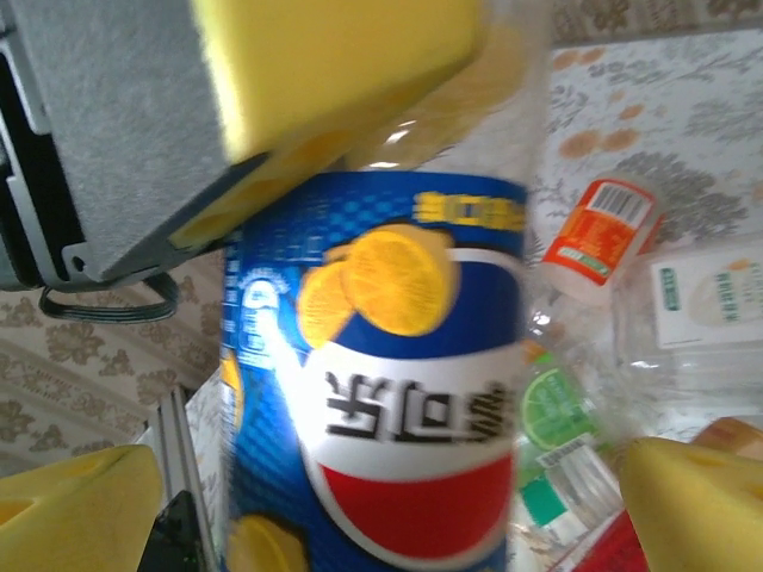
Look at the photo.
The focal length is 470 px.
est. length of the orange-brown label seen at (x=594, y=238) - 0.073m
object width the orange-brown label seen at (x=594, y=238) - 0.045m
